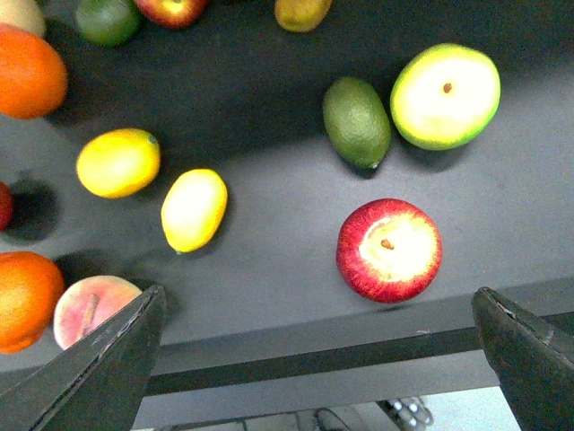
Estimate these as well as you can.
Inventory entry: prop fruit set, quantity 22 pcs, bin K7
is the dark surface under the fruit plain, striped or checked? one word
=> Plain
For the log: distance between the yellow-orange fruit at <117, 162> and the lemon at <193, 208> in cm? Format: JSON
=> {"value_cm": 9.5}
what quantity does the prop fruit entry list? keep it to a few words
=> 22 pcs
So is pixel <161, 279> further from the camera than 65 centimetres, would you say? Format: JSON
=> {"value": false}
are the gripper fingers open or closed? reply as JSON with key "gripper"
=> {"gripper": "open"}
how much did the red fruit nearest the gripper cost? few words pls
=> can't tell from the photo
